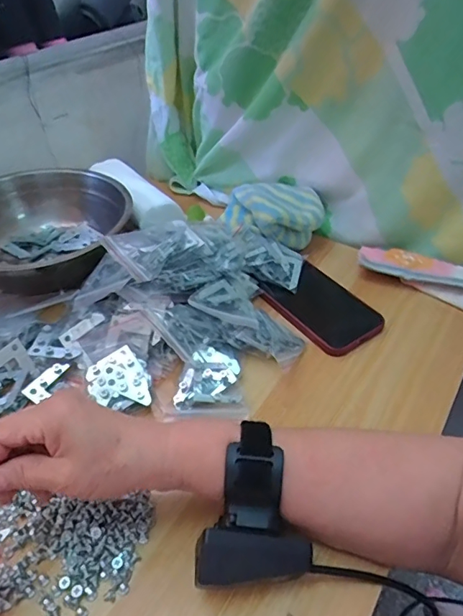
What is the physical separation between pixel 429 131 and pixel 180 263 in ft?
0.95

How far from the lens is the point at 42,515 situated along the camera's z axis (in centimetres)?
33.8

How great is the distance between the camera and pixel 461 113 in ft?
1.50

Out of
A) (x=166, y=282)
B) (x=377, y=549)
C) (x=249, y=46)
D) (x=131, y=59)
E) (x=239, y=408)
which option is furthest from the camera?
(x=131, y=59)

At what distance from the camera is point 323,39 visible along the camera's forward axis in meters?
0.50

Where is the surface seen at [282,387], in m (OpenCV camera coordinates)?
(0.046, 0.072, 0.427)

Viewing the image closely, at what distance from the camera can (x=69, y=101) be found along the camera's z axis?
0.69m

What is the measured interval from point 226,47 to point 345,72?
0.14 m

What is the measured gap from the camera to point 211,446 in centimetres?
29.6

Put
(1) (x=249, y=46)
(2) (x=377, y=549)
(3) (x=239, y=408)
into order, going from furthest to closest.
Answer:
1. (1) (x=249, y=46)
2. (3) (x=239, y=408)
3. (2) (x=377, y=549)

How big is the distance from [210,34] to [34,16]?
0.25 m

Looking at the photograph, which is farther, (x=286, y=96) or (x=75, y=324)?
(x=286, y=96)

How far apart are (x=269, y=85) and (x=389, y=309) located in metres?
0.28

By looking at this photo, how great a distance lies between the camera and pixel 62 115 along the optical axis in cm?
69.3

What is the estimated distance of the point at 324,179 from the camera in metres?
0.59

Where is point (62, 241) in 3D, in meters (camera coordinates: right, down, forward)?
(-0.213, -0.084, 0.592)

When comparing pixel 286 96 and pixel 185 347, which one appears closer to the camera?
pixel 185 347

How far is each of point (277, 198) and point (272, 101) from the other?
0.11 metres

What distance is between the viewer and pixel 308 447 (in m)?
0.30

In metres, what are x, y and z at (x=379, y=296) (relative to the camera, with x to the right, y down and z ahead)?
(0.160, -0.012, 0.509)

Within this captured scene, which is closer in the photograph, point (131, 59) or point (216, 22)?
point (216, 22)

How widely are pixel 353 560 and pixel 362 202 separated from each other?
398 millimetres

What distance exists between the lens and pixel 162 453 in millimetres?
290
